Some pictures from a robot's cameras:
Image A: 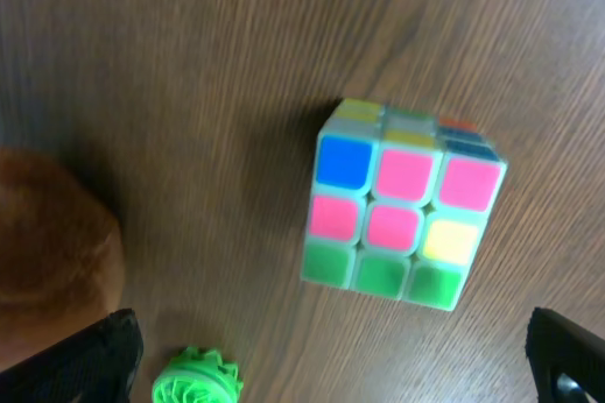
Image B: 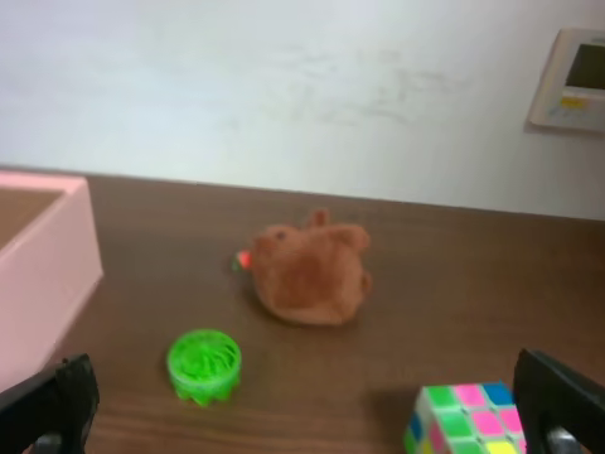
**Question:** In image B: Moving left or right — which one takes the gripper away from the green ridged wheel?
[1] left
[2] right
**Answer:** [2] right

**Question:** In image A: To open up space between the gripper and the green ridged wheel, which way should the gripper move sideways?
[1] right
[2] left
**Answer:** [1] right

